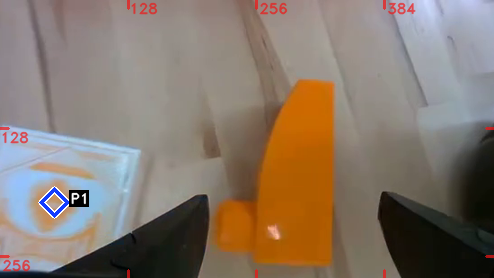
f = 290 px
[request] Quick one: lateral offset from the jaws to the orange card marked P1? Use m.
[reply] 0.116 metres left
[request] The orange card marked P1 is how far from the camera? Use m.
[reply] 0.140 metres
